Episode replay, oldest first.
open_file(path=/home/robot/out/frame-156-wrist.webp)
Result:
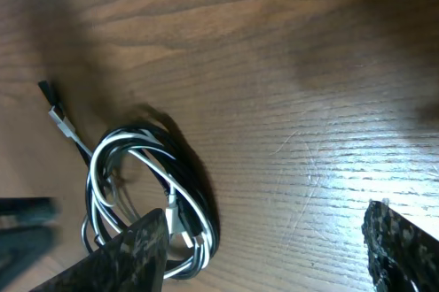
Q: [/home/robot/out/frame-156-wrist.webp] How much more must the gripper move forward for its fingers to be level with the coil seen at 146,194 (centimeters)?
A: 11.9 cm
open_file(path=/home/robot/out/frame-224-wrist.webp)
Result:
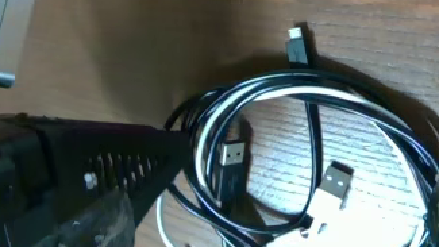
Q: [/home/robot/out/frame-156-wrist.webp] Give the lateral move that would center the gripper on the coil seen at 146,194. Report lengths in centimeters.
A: Left: 9.2 cm
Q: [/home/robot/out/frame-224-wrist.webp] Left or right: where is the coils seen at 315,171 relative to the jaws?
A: Right
